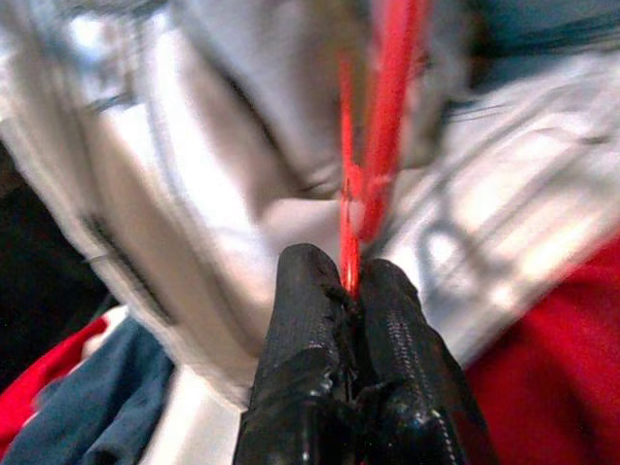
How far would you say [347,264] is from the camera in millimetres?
90

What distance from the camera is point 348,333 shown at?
6.9 centimetres

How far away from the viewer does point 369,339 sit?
67 millimetres

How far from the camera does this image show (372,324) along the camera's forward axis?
70 millimetres

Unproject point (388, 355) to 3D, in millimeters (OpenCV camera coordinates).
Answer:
(12, 20, 63)

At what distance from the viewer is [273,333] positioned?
6.7 cm

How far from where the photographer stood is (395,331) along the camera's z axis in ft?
0.22

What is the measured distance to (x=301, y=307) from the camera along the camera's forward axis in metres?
0.07

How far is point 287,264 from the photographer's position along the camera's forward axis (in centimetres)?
8.4

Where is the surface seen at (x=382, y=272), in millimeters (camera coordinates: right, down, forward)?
(15, 8, 81)

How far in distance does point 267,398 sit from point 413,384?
0.02 m

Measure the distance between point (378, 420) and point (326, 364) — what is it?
0.039 feet

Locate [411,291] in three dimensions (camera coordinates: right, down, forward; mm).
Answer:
(20, 12, 78)

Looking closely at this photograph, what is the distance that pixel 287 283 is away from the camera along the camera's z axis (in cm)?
7.6
